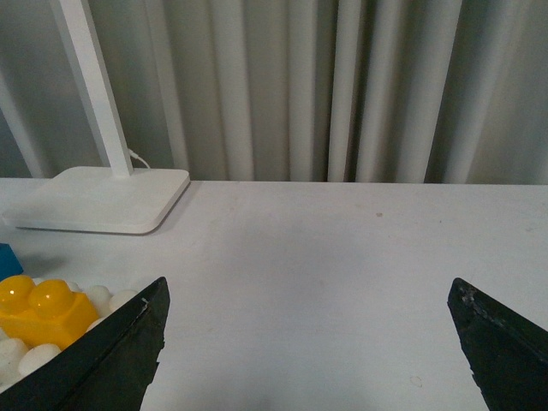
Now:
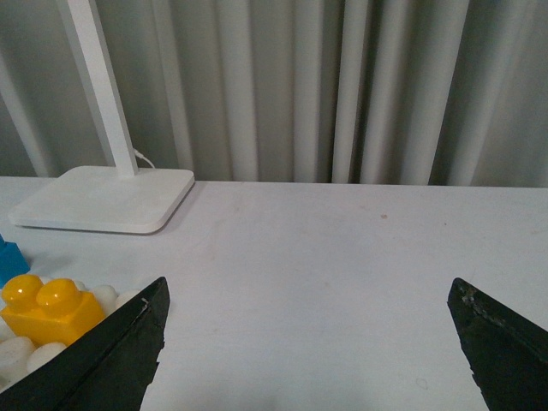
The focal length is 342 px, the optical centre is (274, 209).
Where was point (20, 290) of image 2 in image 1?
[11, 292]
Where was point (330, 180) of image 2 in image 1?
[325, 178]
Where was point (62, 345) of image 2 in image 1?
[55, 346]
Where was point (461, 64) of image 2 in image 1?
[456, 62]
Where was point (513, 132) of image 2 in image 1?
[508, 129]
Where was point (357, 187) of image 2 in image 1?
[352, 186]
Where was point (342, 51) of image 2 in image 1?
[336, 50]
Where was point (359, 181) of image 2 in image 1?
[354, 179]
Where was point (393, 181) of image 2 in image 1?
[388, 179]
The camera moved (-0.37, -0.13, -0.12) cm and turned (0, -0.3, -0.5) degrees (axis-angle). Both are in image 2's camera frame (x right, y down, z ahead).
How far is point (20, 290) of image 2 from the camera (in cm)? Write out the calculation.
In image 1: (11, 292)
Lens distortion: small
Without the rotation = (11, 292) rotated by (0, 0.3, 0.5) degrees = (13, 289)
Parallax in x = 13 − 20 = -7 px, too small to triangulate
Depth by eye ≈ 24.5 cm
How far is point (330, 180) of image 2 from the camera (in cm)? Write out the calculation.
In image 1: (325, 178)
Lens distortion: small
Without the rotation = (325, 178) rotated by (0, 0.3, 0.5) degrees = (327, 178)
Parallax in x = 327 − 330 = -3 px, too small to triangulate
Depth by eye ≈ 59.6 cm
